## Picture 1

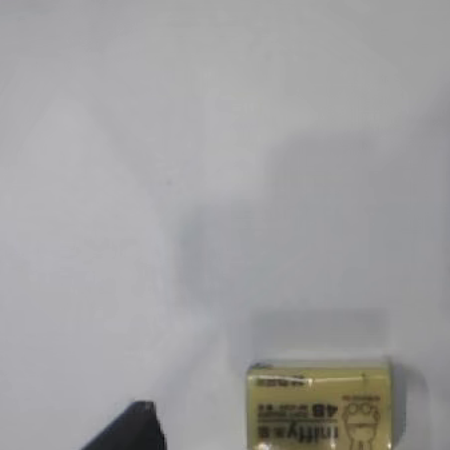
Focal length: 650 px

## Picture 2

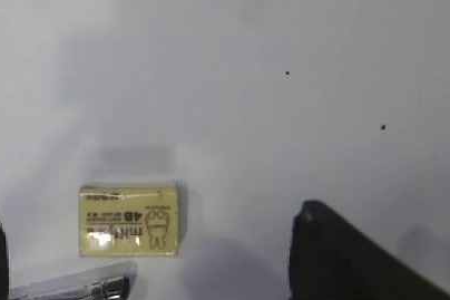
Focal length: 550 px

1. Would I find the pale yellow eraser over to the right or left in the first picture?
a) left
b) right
b
